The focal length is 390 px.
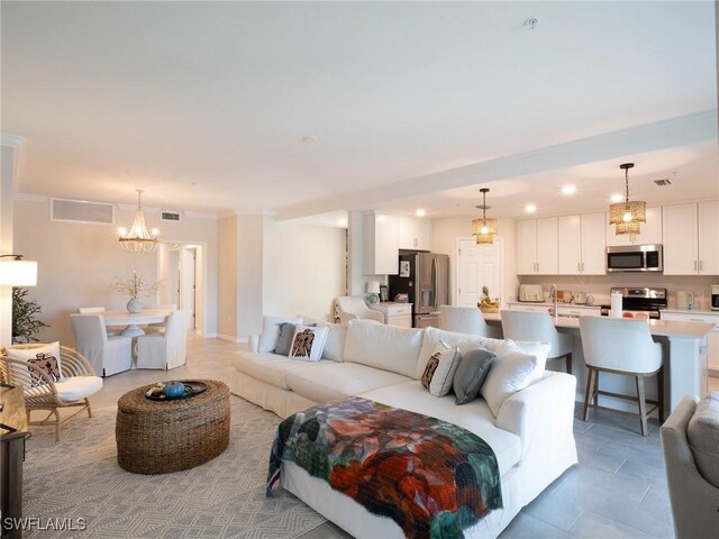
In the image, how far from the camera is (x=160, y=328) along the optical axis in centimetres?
656

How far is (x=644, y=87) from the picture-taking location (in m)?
2.62

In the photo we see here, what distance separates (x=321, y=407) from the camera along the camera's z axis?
2523 mm

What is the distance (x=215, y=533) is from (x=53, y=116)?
3.31 metres

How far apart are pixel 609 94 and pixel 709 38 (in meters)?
0.68

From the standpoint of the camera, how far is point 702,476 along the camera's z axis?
1581 millimetres

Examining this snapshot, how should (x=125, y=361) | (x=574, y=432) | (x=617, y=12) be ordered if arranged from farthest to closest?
1. (x=125, y=361)
2. (x=574, y=432)
3. (x=617, y=12)

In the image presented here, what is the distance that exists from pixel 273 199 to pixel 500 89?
460cm

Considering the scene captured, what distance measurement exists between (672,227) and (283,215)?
6413 mm

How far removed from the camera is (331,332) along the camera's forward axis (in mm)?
4246

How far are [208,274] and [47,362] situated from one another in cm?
487

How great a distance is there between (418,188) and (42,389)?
4394 mm

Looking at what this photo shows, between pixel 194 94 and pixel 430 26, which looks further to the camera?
pixel 194 94

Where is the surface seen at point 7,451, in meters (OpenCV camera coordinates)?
(-1.52, 0.79, 1.69)

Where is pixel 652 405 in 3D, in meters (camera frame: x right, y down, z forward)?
(2.83, 1.32, 3.79)

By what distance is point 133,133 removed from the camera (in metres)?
3.50

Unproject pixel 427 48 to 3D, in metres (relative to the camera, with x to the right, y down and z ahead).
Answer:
(0.38, -1.24, 2.20)

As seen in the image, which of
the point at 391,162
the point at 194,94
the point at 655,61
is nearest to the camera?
the point at 655,61

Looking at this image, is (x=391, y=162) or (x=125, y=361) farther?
(x=125, y=361)

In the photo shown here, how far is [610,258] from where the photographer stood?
251 inches

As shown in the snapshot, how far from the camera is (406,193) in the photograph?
525 cm

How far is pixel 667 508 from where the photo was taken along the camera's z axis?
2303mm

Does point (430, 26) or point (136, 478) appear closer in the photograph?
point (430, 26)
